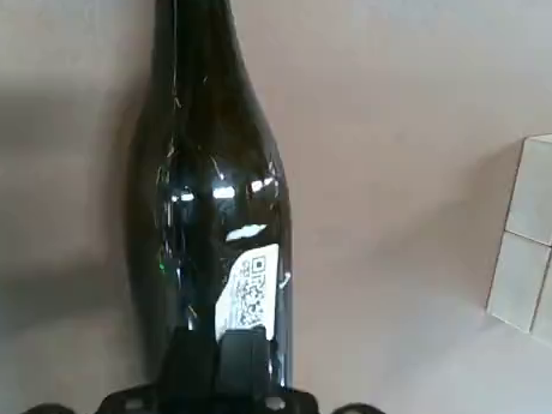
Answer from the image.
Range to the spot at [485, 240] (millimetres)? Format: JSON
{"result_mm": 485}
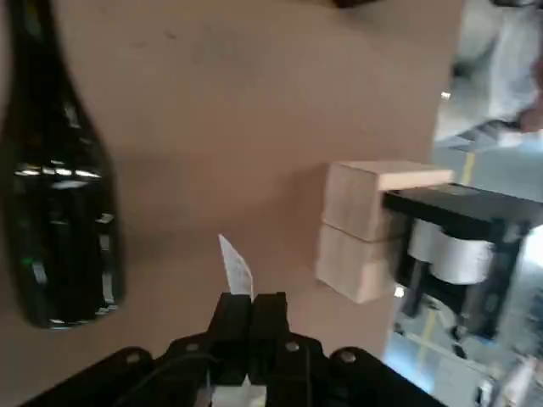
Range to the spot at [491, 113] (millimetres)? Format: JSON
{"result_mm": 1160}
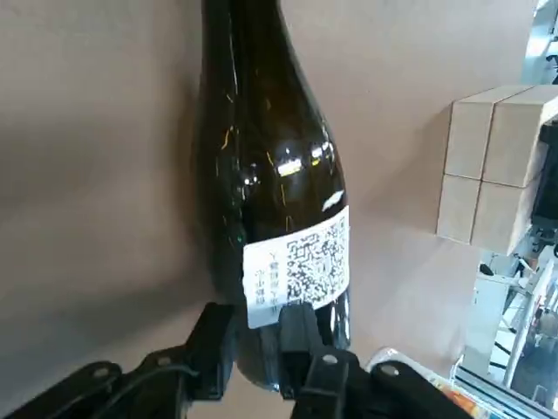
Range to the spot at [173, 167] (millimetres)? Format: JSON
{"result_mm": 193}
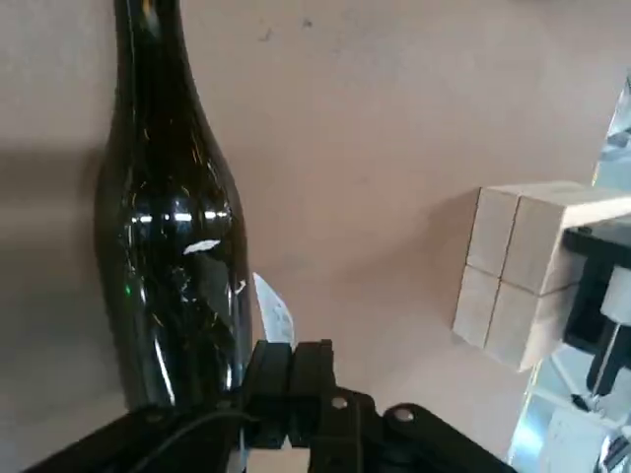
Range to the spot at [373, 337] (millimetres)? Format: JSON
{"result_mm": 427}
